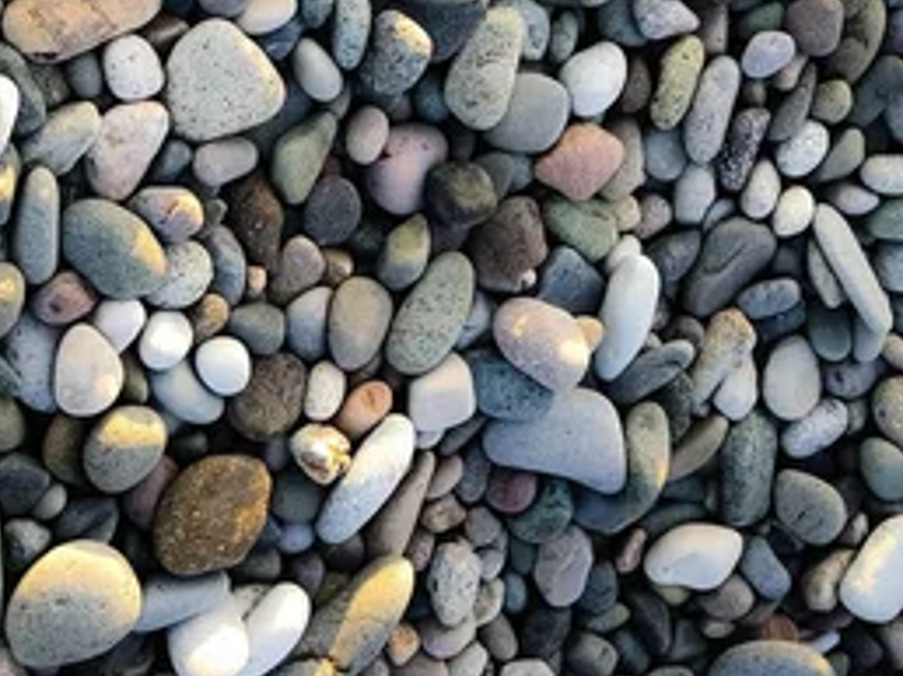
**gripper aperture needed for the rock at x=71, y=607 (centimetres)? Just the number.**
3.3

